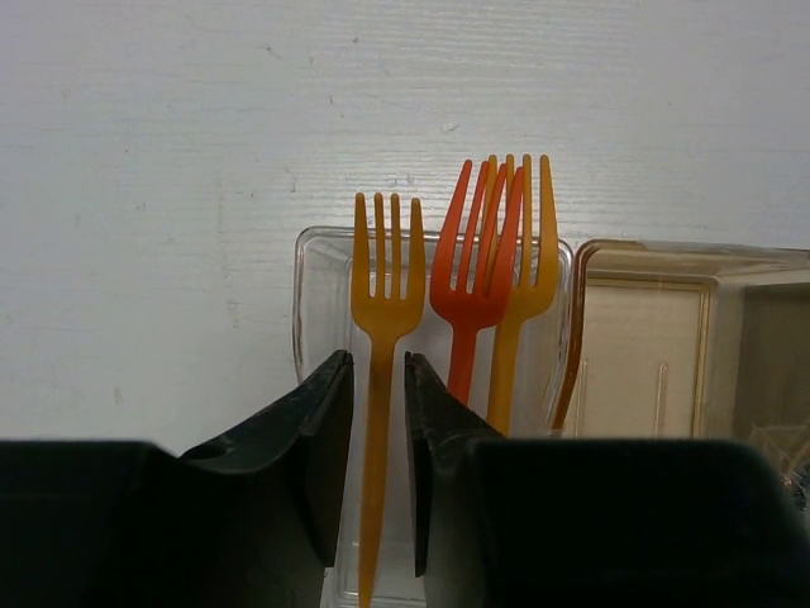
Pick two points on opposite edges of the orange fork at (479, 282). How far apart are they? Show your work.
Actual size ≈ 2.2 cm
Edge pixels: (432, 273), (510, 289)
Size in pixels = √((510 - 432)² + (289 - 273)²) = 80 px
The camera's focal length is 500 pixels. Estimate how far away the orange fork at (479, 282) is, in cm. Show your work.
Distance = focal length · actual size / size in pixels = 500 · 2.2 / 80 = 13.8 cm
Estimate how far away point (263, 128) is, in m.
0.21
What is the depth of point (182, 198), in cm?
21.3
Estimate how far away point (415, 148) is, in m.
0.21
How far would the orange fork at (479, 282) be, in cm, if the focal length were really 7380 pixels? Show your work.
Distance = focal length · actual size / size in pixels = 7380 · 2.2 / 80 = 203.0 cm
